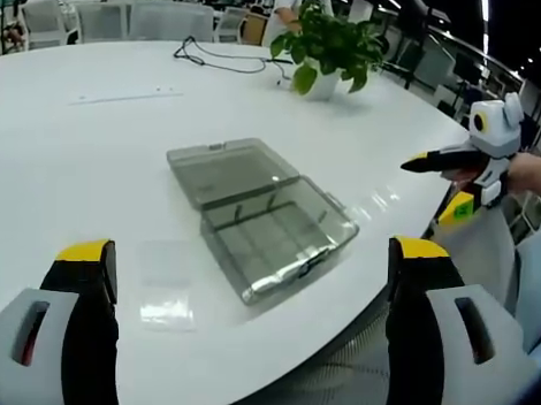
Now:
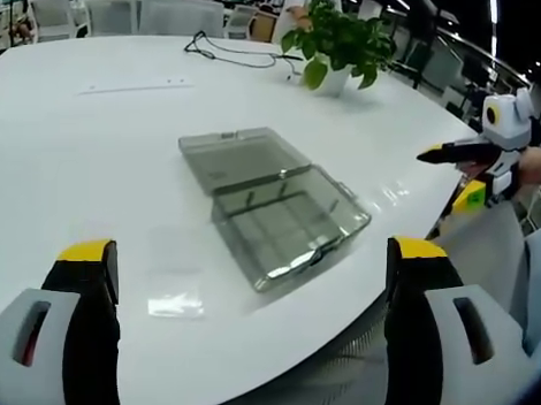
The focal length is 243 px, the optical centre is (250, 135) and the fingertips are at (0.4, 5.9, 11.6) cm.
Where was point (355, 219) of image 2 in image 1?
[343, 229]
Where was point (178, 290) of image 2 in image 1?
[169, 301]
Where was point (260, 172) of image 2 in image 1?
[247, 185]
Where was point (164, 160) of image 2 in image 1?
[152, 173]
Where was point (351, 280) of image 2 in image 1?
[339, 290]
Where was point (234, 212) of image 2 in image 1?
[222, 225]
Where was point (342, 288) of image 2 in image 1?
[330, 298]
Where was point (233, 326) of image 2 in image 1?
[223, 336]
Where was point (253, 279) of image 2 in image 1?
[242, 292]
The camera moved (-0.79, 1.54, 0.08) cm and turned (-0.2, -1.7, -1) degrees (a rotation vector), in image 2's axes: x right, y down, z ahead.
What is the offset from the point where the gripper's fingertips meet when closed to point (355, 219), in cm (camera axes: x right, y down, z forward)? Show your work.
In image 1: (343, 229)
Lens distortion: too large to triangulate
Estimated depth: about 27.2 cm
Right of the camera: about 13.2 cm
Down from the camera: about 10.5 cm
From the fingertips = (right, down, depth) - fingertips = (13.2, 10.5, 27.2) - (0.4, 5.9, 11.6) = (12.8, 4.6, 15.6) cm
Between the fingers? no
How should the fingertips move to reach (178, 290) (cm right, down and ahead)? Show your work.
In image 1: (169, 301)
Lens distortion: too large to triangulate
Estimated depth: about 18.7 cm
Right of the camera: about -6.7 cm
Down from the camera: about 14.5 cm
From the fingertips = (right, down, depth) - fingertips = (-6.7, 14.5, 18.7) - (0.4, 5.9, 11.6) = (-7.1, 8.6, 7.1) cm
Between the fingers? no
